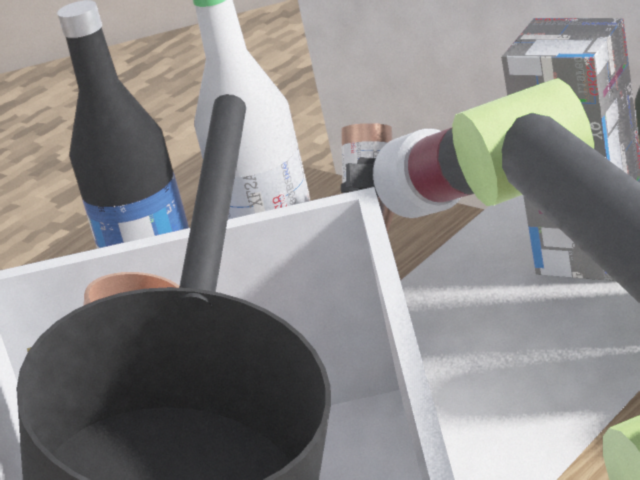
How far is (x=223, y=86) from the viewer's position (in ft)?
4.192

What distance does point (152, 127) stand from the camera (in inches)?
51.15

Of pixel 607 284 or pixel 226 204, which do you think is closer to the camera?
pixel 226 204

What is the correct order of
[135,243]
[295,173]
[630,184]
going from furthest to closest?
[295,173]
[135,243]
[630,184]

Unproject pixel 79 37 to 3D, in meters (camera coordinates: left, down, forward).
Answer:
(0.181, -0.152, 1.254)

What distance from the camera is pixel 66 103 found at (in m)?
3.533

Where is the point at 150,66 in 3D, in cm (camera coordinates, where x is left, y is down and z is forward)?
(36.8, -37.6, 361.9)

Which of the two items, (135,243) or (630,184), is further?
(135,243)

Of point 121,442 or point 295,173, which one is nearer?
point 121,442

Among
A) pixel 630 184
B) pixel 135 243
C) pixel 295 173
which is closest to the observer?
pixel 630 184

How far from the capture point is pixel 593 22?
4.259 ft

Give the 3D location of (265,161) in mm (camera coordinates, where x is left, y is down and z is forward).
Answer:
(42, -61, 1295)

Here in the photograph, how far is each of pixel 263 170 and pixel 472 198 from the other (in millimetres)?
502

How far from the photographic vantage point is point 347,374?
1254 mm

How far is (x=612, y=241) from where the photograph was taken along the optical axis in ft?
3.065

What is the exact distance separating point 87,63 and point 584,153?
1.359 feet

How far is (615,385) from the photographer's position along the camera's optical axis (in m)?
1.220

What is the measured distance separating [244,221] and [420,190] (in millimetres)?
150

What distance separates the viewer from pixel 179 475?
3.207 feet

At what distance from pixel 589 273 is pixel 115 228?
1.253 feet

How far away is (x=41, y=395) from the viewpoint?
0.944 meters

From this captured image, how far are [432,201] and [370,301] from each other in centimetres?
10.1

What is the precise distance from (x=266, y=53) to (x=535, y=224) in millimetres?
2256
